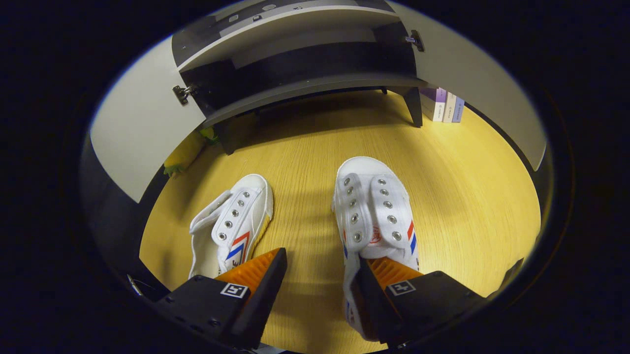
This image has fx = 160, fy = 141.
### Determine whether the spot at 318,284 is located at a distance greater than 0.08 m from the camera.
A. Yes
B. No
A

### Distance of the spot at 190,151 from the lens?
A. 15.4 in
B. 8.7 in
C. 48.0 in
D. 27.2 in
A

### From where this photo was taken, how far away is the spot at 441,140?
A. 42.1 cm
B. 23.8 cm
B

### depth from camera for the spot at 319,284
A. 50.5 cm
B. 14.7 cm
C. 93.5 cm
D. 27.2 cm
B

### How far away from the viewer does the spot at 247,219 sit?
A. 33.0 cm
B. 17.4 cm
B

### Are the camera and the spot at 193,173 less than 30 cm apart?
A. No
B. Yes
A

